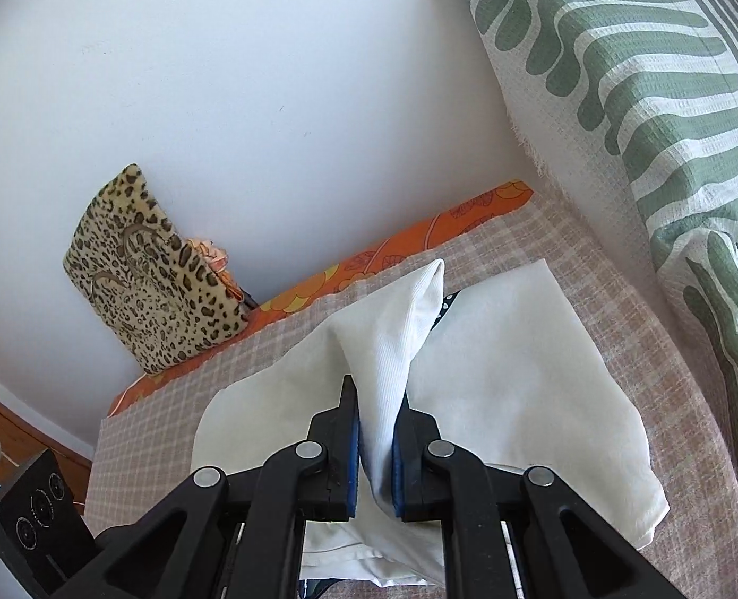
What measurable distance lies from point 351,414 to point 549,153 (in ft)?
1.27

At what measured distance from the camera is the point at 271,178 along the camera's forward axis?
47.0 centimetres

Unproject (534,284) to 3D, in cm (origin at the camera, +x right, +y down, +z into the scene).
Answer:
(12.9, -1.2, 23.3)

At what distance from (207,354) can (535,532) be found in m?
0.60

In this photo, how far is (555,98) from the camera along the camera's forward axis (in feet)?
0.91

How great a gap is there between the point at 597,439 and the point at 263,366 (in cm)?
39.7

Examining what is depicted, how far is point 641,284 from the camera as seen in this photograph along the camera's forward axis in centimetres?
25.3

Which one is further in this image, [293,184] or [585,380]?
[293,184]

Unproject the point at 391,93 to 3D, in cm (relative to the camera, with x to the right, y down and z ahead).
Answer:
(3.2, -29.2, 39.7)

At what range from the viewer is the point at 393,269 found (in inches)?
16.30

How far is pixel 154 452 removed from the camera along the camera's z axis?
0.46m

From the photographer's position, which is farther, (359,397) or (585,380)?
(585,380)

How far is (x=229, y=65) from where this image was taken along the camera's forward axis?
349 mm

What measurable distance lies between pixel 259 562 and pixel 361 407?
0.06 m

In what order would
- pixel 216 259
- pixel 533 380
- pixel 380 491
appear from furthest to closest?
pixel 216 259, pixel 533 380, pixel 380 491

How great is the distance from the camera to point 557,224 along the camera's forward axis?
12.45 inches

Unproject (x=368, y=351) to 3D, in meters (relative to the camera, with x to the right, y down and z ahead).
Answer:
(0.000, 0.018, 0.114)

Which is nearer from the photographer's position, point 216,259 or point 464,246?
point 464,246

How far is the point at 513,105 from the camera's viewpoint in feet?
1.14

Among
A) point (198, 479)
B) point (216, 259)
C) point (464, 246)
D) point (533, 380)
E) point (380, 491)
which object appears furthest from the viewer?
point (216, 259)

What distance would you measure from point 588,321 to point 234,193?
0.51m

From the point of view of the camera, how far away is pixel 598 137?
0.831 feet

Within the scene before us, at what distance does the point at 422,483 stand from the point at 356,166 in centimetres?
46.8
